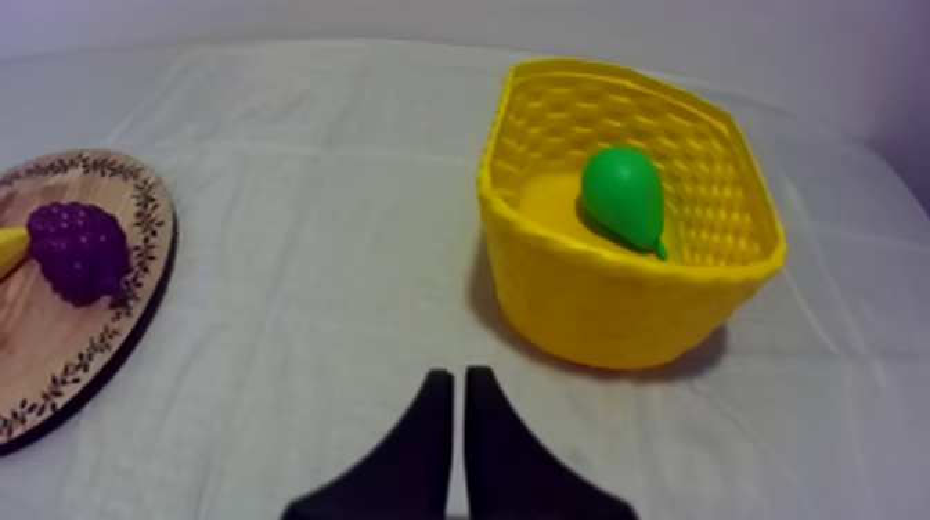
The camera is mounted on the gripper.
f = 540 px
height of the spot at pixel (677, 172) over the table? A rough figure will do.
38mm
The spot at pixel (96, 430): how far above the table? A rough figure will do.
0mm
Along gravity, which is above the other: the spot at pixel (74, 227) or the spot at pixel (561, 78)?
the spot at pixel (561, 78)
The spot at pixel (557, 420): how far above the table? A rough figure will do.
0mm
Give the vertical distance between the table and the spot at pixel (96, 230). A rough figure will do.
44mm
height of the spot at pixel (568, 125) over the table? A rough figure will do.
50mm
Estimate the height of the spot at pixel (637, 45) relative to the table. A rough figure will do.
39mm
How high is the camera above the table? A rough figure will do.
262mm
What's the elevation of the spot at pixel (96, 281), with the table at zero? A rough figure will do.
22mm
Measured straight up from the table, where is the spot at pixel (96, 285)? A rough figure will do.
20mm
